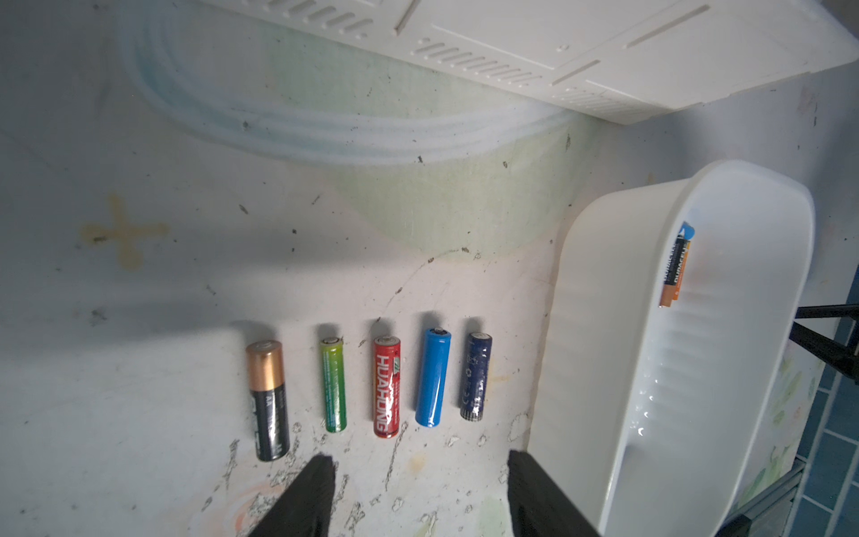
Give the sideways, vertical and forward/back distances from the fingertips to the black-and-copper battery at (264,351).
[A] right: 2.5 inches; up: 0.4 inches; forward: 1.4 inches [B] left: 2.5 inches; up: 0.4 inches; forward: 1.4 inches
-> B
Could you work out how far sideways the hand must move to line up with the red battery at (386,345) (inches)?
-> left: 0.7 inches
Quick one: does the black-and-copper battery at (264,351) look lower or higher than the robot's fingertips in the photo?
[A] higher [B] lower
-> A
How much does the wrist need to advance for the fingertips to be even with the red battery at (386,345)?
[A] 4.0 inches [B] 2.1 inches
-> B
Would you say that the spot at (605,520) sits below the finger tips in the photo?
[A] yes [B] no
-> A
